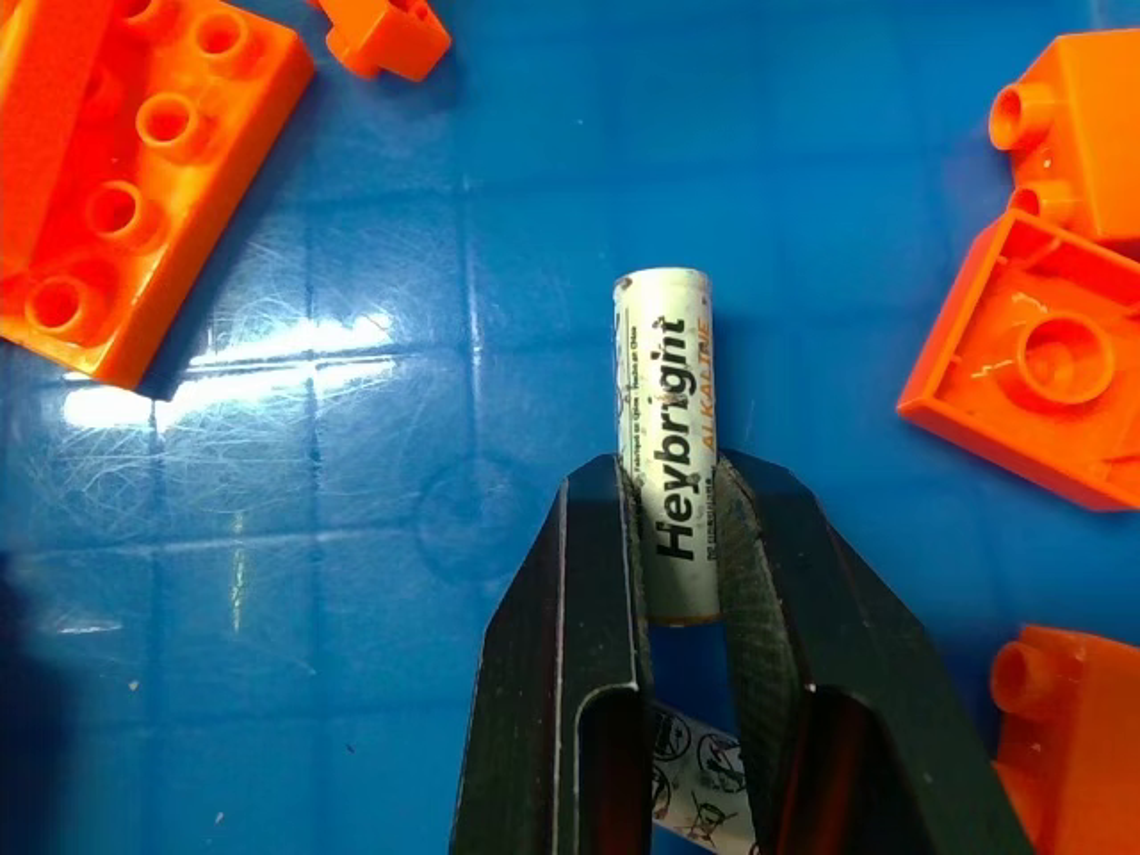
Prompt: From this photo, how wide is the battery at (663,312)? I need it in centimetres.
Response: approximately 1.3 cm

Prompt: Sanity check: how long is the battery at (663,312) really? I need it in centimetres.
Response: approximately 4.7 cm

